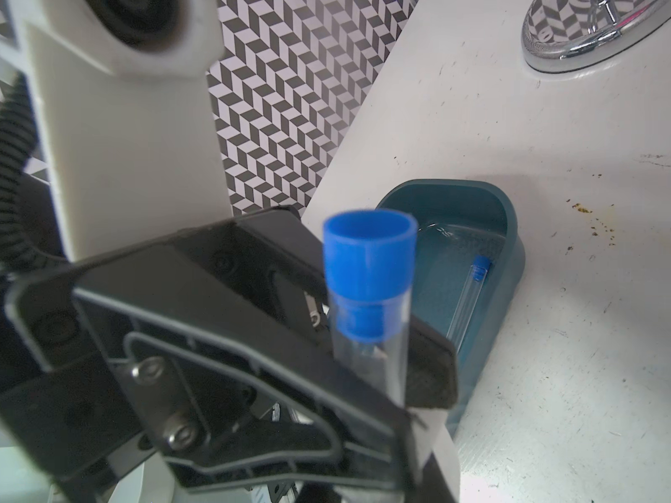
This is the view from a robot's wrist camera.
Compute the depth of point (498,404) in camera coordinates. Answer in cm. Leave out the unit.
21.0
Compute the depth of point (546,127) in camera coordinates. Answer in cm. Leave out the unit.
26.9
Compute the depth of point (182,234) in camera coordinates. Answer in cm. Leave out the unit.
9.1
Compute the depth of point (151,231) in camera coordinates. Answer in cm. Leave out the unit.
9.1
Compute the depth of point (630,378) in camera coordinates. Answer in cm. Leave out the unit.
16.2
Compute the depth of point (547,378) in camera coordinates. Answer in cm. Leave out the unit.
19.3
